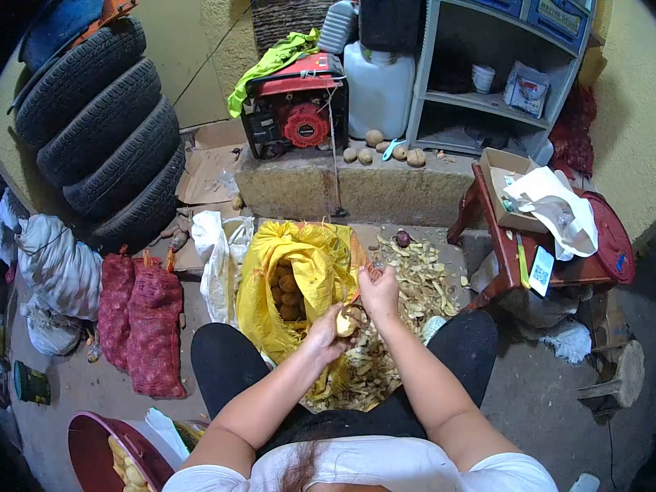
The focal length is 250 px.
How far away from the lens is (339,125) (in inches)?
32.97

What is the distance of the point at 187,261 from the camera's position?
98.8cm

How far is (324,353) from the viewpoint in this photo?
0.38 m

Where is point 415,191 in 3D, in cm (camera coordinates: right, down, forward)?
(33.5, -21.3, 91.7)

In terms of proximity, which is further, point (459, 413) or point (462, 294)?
point (462, 294)

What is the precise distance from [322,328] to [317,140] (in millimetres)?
689

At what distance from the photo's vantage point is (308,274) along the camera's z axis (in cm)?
49.1

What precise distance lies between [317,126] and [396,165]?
310 millimetres

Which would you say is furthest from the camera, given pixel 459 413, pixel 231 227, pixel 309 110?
pixel 231 227

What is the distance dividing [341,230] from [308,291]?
352 millimetres

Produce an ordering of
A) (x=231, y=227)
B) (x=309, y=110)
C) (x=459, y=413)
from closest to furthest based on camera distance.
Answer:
(x=459, y=413) → (x=309, y=110) → (x=231, y=227)

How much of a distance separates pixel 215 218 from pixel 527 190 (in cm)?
100.3

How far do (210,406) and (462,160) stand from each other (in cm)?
108.1

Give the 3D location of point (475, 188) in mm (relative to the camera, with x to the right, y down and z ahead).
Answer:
(528, -209, 779)

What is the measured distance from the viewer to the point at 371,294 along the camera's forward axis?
0.41 metres

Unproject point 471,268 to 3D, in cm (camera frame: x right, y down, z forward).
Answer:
(62.6, 9.7, 97.6)

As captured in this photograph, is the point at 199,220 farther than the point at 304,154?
No

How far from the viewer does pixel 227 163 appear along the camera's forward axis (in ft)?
3.91

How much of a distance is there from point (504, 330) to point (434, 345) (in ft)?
1.79

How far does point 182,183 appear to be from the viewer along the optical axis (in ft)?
3.41

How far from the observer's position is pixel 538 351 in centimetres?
71.7

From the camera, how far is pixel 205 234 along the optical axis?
75.2cm

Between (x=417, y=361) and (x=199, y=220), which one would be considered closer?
(x=417, y=361)
